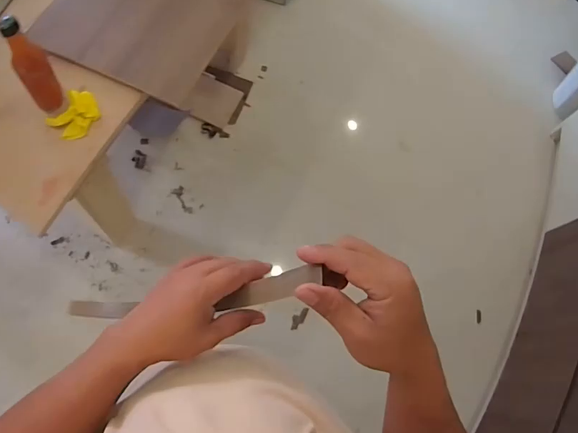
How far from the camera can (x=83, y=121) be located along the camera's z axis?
0.64 m

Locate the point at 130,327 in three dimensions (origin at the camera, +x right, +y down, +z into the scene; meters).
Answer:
(-0.137, 0.100, 0.364)

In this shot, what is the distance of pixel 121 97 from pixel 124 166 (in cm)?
77.4

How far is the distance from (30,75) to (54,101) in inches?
3.68

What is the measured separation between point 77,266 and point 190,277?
1.09 meters

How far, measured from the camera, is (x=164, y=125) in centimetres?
146.4

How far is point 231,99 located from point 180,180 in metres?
0.36

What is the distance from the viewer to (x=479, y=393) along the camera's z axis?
4.787ft

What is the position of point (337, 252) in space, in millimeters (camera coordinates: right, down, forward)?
(35, 26, 322)

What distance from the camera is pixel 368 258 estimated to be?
0.32m

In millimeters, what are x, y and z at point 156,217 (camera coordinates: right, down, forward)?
(-431, 5, 1399)

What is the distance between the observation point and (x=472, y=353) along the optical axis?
1519 mm

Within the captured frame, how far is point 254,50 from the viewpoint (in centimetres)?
163.5

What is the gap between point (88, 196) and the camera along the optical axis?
44.77 inches

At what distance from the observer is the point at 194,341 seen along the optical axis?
37.8cm

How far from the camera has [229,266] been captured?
39.3 cm
